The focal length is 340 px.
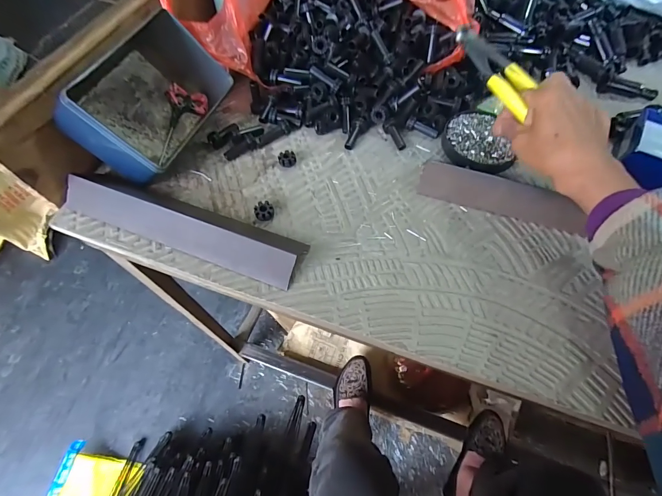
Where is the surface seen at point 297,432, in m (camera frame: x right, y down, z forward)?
(-0.088, 0.488, 0.904)

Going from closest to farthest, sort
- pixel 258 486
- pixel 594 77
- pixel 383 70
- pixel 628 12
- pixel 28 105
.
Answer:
pixel 28 105 < pixel 383 70 < pixel 594 77 < pixel 628 12 < pixel 258 486

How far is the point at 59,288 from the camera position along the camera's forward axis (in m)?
1.201

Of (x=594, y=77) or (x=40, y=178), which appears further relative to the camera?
(x=594, y=77)

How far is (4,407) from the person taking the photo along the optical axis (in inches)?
40.94

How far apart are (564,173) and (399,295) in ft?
0.561

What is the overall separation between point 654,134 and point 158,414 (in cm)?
122.2

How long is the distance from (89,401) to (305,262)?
1083 millimetres

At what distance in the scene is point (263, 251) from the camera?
11.82 inches

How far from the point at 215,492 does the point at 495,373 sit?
776 mm

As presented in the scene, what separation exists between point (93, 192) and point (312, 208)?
0.697ft

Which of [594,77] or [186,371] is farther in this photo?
[186,371]

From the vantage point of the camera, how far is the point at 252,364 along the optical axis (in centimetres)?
105.8

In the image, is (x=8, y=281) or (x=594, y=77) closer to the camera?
(x=594, y=77)

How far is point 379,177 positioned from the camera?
0.373m

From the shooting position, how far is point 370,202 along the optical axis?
35.4 centimetres

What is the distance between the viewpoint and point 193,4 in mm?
428

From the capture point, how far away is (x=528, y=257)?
0.326m

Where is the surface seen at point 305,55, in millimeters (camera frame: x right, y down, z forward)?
(-30, -225, 399)

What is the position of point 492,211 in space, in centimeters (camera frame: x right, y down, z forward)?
(16.6, -3.8, 35.2)

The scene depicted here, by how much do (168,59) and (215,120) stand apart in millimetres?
77

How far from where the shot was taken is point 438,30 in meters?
0.401

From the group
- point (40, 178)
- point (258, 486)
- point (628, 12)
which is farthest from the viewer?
point (258, 486)
